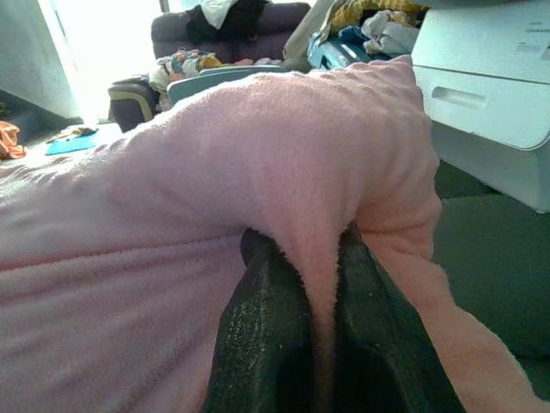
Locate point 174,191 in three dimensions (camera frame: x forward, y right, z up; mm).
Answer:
(93, -26, 4)

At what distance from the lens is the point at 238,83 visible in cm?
9.8

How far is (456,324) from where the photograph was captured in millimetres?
105

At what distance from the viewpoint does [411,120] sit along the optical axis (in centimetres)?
12.5

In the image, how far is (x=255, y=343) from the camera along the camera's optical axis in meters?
0.057

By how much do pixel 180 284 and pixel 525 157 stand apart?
587 millimetres

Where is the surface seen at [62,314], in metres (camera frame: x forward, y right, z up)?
(0.096, -0.058, -0.030)

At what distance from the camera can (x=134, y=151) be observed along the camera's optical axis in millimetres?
104

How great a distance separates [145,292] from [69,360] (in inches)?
0.94

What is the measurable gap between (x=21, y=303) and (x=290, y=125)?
91mm

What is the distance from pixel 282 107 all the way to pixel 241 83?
2.4cm

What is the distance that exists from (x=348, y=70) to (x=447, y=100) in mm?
514

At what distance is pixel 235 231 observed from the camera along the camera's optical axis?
9.4 cm

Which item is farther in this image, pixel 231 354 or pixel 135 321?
pixel 135 321

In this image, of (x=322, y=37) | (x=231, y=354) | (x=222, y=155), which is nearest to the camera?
(x=231, y=354)

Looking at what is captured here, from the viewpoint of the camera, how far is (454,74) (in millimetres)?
572

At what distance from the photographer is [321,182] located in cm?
7.0

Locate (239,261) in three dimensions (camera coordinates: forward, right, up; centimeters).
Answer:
(10.1, -0.9, -1.6)

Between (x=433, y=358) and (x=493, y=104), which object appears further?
(x=493, y=104)

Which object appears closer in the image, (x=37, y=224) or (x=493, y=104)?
(x=37, y=224)

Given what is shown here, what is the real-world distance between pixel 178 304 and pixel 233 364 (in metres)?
0.047

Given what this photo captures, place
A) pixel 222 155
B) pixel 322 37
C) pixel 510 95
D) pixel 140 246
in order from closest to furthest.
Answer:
pixel 222 155
pixel 140 246
pixel 510 95
pixel 322 37

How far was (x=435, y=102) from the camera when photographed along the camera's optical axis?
61.4cm
